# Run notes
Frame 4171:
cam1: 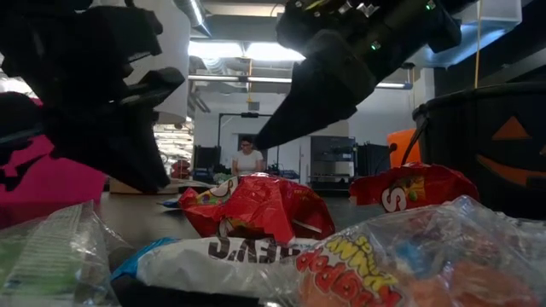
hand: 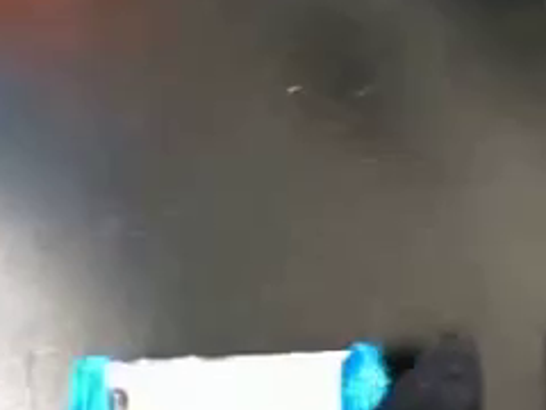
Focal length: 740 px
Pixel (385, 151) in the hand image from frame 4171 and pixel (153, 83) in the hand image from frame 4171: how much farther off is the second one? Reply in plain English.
The front-to-back separation from pixel (385, 151) in the hand image from frame 4171 back to pixel (153, 83) in the hand image from frame 4171 is 5.4 cm.
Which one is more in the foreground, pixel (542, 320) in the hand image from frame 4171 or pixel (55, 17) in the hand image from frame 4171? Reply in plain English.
For pixel (542, 320) in the hand image from frame 4171 versus pixel (55, 17) in the hand image from frame 4171, closer to the camera is pixel (542, 320) in the hand image from frame 4171.
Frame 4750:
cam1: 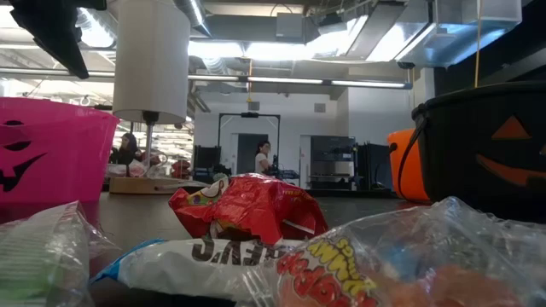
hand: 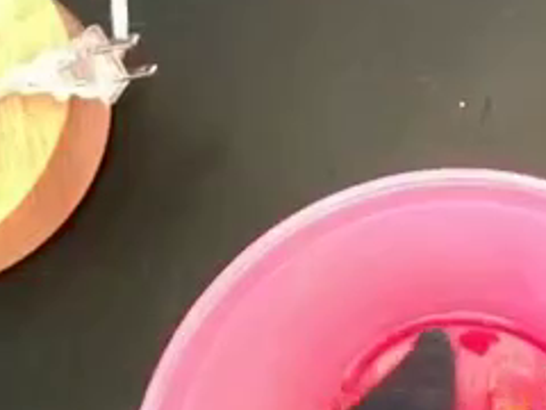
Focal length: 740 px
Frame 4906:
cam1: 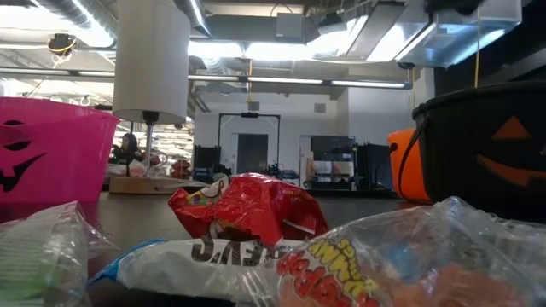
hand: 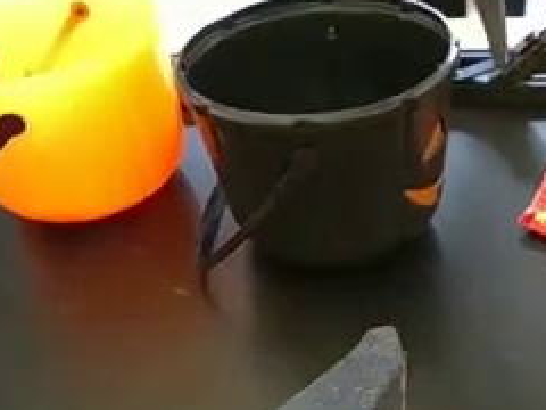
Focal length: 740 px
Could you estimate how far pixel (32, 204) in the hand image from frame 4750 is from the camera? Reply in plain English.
Along the camera's viewing axis, pixel (32, 204) in the hand image from frame 4750 is 30.2 cm out.
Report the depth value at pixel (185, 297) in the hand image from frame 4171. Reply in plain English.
The range from the camera to pixel (185, 297) in the hand image from frame 4171 is 18.4 cm.
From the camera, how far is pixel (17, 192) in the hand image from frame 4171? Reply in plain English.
Judging by eye, pixel (17, 192) in the hand image from frame 4171 is 24.1 cm from the camera.
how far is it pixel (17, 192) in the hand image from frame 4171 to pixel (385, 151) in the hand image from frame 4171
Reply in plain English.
A straight line from pixel (17, 192) in the hand image from frame 4171 to pixel (385, 151) in the hand image from frame 4171 would be 13.3 cm long.
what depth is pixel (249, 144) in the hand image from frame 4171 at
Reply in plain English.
Looking through the camera, pixel (249, 144) in the hand image from frame 4171 is about 17.7 cm away.
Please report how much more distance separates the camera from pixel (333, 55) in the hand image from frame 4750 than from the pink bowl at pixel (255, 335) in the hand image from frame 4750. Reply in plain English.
The distance from the camera to pixel (333, 55) in the hand image from frame 4750 minus the distance to the pink bowl at pixel (255, 335) in the hand image from frame 4750 comes out to 13.2 cm.
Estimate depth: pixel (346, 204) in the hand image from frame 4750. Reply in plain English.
The depth of pixel (346, 204) in the hand image from frame 4750 is 17.7 cm.
